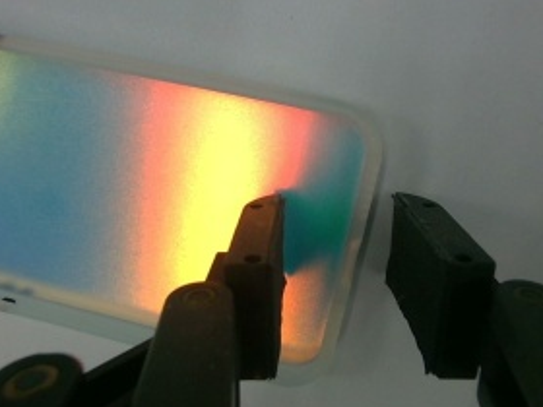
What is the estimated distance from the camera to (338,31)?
10.4cm

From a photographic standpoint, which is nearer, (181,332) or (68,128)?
(181,332)

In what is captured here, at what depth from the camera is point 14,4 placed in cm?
12.0

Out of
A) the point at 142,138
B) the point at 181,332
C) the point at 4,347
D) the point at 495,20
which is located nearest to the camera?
the point at 181,332

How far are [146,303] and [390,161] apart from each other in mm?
82

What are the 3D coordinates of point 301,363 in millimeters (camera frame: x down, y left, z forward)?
(46, -9, 122)

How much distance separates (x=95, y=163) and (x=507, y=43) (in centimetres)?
11.3

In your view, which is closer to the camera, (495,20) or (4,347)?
(495,20)

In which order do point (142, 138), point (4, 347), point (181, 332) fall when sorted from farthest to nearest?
point (4, 347) → point (142, 138) → point (181, 332)

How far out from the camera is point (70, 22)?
0.386 ft

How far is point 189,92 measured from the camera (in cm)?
11.4

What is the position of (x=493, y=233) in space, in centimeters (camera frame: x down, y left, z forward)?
(0.8, -5.8, 10.5)

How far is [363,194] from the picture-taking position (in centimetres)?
11.0

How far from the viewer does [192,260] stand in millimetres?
122

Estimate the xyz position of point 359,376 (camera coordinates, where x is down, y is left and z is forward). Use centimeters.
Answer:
(5.0, -2.6, 11.9)

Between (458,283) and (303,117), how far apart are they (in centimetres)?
5.9

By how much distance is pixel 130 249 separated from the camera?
0.413 ft

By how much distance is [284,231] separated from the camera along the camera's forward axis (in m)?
0.112

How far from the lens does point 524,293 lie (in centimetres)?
6.5

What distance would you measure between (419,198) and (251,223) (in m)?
0.047

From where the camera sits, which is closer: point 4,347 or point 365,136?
point 365,136

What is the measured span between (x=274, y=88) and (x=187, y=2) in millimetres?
32

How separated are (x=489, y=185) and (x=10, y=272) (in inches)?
5.57
